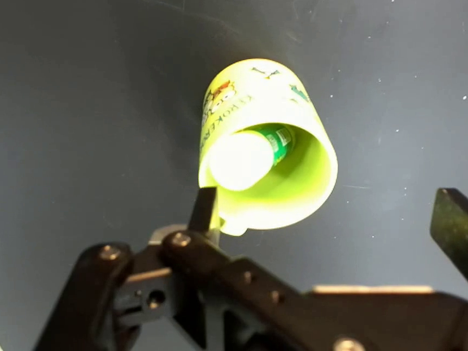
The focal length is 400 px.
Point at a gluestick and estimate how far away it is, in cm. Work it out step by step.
Location: (243, 160)
Edge pixels: (245, 129), (261, 179)
Apparent size = sqrt((261 - 245)^2 + (179 - 129)^2) = 52 px
Actual size: about 3.0 cm
Distance from the camera = focal length * actual size / apparent size = 400 * 3.0 / 52 = 23.1 cm
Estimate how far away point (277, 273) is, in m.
0.444
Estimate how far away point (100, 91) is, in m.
0.307
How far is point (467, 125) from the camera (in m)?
0.351
